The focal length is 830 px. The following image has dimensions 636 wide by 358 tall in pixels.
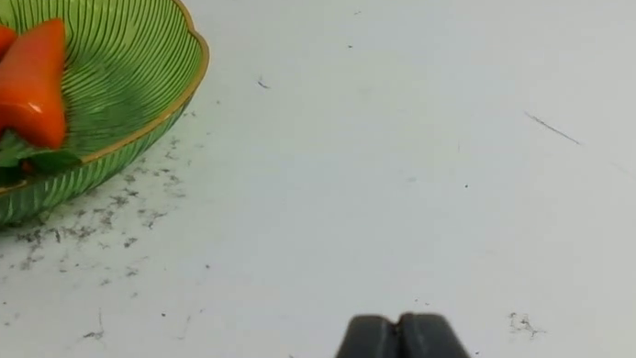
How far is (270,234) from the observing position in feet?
1.20

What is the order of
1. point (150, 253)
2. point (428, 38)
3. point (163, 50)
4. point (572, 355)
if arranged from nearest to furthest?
point (572, 355) < point (150, 253) < point (163, 50) < point (428, 38)

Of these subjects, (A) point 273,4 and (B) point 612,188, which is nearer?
(B) point 612,188

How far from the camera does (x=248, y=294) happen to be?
0.34m

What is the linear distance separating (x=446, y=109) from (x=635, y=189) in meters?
0.11

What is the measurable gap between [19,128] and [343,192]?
0.477 feet

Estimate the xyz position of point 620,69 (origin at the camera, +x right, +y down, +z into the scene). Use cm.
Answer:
(18.4, -6.7, 49.5)

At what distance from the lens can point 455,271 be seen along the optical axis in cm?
34.7

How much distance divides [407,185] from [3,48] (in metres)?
0.23

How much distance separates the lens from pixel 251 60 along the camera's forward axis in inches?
19.56

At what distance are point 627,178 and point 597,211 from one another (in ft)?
0.12

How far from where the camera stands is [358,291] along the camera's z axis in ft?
1.10

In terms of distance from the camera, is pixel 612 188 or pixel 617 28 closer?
pixel 612 188

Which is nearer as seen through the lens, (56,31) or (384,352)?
(384,352)

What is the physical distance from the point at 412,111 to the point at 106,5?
0.18 m

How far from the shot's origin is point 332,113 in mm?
449

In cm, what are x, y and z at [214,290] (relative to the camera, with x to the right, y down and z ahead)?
(-4.1, 4.5, 33.7)

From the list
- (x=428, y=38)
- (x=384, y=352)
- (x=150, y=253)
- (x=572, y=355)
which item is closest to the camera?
(x=384, y=352)

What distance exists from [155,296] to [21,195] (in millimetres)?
64

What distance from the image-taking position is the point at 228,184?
15.55 inches

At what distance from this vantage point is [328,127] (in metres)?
0.44

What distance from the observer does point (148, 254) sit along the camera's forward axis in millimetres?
354

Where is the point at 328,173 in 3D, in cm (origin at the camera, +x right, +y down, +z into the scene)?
(0.5, -0.3, 40.3)
